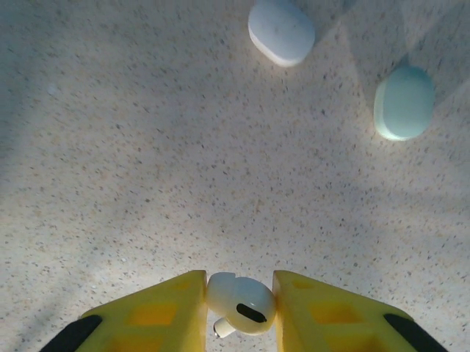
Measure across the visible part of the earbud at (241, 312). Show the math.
Real span ≈ 1.6 cm
Opposite edges: (239, 277), (243, 332)
Apparent span = √((243 − 239)² + (332 − 277)²) = 55 px
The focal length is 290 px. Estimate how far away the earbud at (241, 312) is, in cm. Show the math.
Depth = focal length × real span / apparent span = 290 × 1.6 / 55 = 8.4 cm
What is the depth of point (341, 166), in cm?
26.2
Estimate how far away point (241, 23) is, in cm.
25.8
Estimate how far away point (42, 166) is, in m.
0.274
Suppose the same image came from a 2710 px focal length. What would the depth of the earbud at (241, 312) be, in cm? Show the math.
Depth = focal length × real span / apparent span = 2710 × 1.6 / 55 = 78.8 cm
